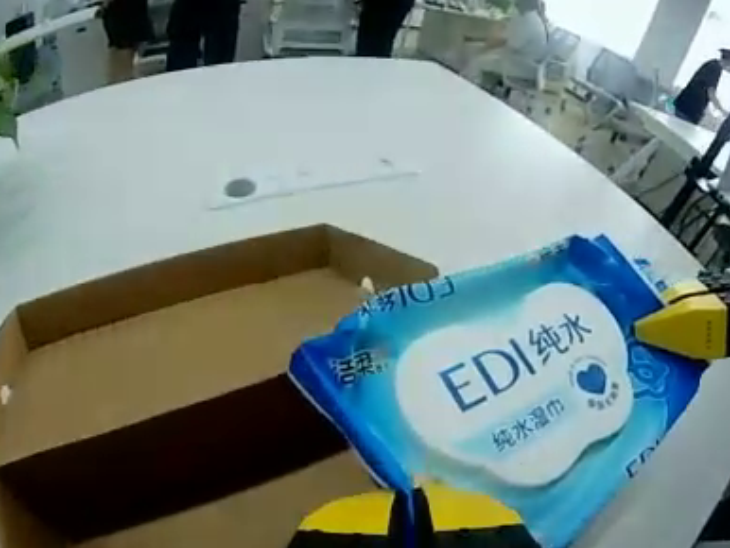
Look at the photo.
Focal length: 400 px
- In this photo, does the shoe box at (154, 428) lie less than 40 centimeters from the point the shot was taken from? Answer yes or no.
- yes
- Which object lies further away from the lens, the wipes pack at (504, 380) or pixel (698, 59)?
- pixel (698, 59)
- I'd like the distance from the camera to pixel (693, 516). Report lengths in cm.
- ~22.7 centimeters
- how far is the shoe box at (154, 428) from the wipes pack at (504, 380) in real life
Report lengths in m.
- ~0.177 meters
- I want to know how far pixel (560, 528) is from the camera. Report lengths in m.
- ~0.102 meters
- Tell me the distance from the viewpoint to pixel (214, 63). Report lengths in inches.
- ~75.6 inches
